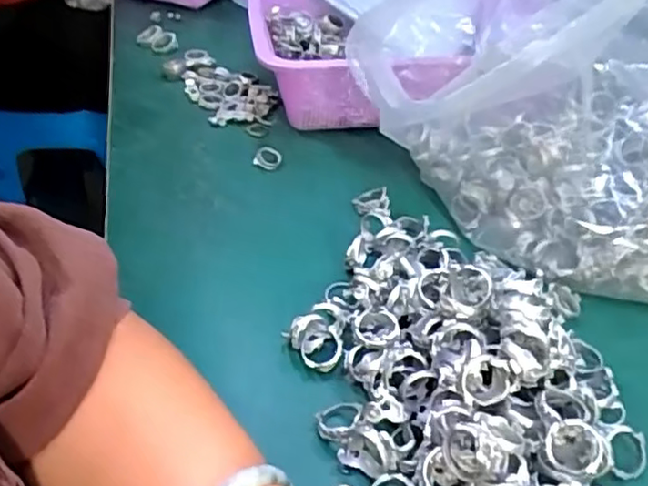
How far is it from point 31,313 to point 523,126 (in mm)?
384

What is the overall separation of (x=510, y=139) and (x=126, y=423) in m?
0.356

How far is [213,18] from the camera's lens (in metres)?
0.758

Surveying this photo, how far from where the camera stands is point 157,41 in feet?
2.319

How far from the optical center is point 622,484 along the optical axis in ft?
1.081

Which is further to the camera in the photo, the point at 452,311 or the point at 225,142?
the point at 225,142

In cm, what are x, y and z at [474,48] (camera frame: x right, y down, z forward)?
(11.8, -15.3, 50.8)

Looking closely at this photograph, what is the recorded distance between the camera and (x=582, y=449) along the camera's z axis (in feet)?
1.049

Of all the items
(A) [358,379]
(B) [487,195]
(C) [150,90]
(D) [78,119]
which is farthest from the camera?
(D) [78,119]

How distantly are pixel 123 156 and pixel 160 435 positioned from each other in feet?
1.099

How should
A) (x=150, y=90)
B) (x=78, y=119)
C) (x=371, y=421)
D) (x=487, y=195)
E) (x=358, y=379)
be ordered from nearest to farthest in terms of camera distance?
(x=371, y=421) < (x=358, y=379) < (x=487, y=195) < (x=150, y=90) < (x=78, y=119)

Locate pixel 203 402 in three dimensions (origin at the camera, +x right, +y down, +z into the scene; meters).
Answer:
(-0.055, 0.073, 0.286)

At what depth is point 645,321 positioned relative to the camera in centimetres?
42.7

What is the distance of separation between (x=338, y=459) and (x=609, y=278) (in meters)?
0.222

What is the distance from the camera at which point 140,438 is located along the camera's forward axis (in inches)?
10.38

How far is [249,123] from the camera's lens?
1.916 ft

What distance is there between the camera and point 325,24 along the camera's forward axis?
0.652 m

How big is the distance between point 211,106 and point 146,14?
0.247 meters

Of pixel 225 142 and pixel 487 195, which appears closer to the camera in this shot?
pixel 487 195

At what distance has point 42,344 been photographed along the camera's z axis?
0.255m

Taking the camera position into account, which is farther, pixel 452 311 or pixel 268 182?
pixel 268 182

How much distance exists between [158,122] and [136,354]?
33.4 centimetres

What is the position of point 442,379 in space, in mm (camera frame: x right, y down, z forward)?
(61, 71, 333)
